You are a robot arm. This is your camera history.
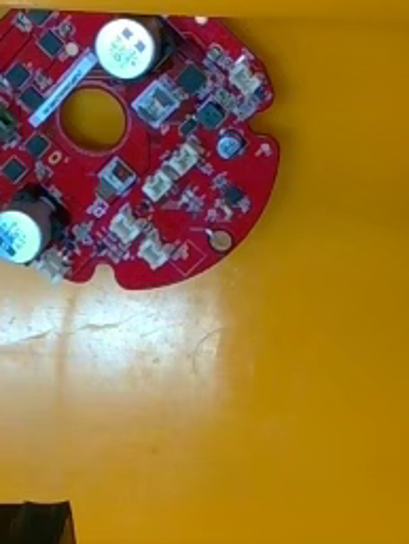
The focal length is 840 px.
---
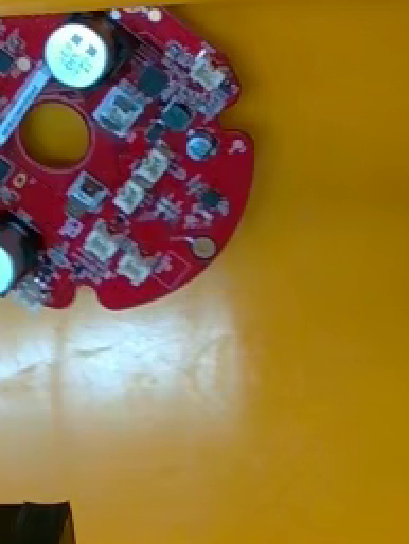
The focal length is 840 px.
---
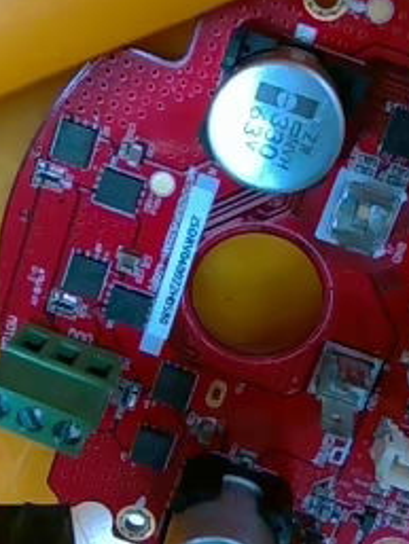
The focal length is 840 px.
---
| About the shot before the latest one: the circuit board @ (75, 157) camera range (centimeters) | 23 |
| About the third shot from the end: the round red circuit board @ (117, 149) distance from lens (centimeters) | 23 |
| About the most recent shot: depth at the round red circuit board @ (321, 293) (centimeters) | 12 |
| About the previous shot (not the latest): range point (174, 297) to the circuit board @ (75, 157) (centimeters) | 6 |
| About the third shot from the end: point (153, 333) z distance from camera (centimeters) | 28 |
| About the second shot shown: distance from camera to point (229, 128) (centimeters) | 23 |
